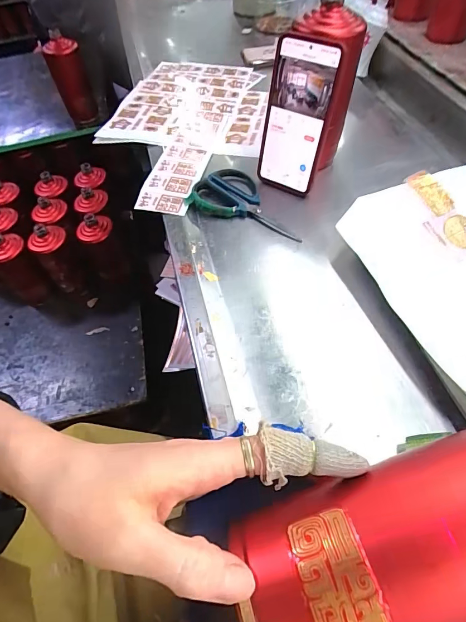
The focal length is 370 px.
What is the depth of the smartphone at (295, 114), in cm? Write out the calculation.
Edges: (315, 38), (280, 190)
True size across the view: about 19.2 cm
Size in the image = sqrt((315 - 280)^2 + (190 - 38)^2) = 156 px
Distance from the camera = focal length * true size / size in the image = 370 * 19.2 / 156 = 45.5 cm
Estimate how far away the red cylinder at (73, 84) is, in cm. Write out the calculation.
Edges: (54, 31), (86, 127)
True size across the view: about 24.4 cm
Size in the image = sqrt((86 - 54)^2 + (127 - 31)^2) = 101 px
Distance from the camera = focal length * true size / size in the image = 370 * 24.4 / 101 = 89.4 cm
